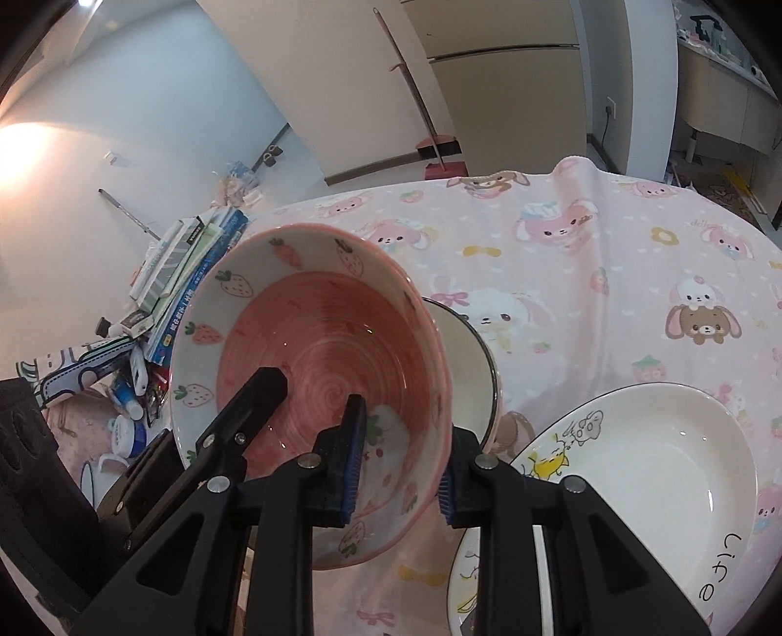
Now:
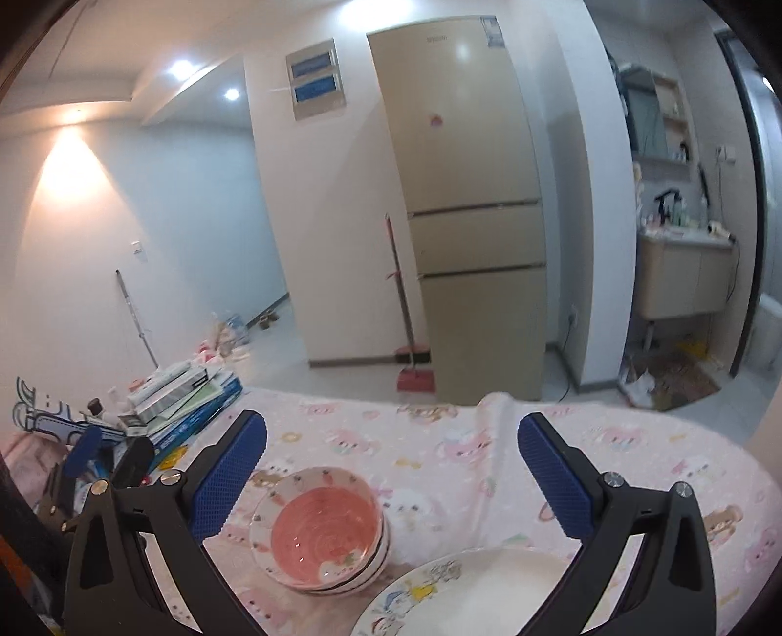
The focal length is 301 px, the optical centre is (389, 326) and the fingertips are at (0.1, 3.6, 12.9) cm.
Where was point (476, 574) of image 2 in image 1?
[620, 426]
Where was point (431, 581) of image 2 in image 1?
[562, 448]
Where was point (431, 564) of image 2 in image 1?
[564, 422]
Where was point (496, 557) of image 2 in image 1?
[644, 400]
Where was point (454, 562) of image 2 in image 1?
[594, 415]
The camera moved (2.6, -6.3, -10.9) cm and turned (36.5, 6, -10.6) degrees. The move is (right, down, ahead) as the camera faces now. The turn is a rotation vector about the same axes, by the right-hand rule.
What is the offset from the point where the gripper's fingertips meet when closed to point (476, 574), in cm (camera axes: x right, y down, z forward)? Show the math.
Match in image 1: (620, 426)
Lens distortion: too large to triangulate
Depth by eye ≈ 17.9 cm
Right of the camera ≈ 7.2 cm
Down from the camera ≈ 20.6 cm
From the fingertips = (right, down, depth) - fingertips = (7.2, 20.6, 17.9) - (0.1, 3.6, 12.9) = (7.1, 17.0, 5.0) cm
Between the fingers? no
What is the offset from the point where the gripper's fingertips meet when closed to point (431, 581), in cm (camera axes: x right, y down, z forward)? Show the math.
Match in image 1: (562, 448)
Lens distortion: too large to triangulate
Depth by eye ≈ 17.8 cm
Right of the camera ≈ 3.5 cm
Down from the camera ≈ 20.8 cm
From the fingertips = (right, down, depth) - fingertips = (3.5, 20.8, 17.8) - (0.1, 3.6, 12.9) = (3.4, 17.2, 4.9) cm
Between the fingers? no
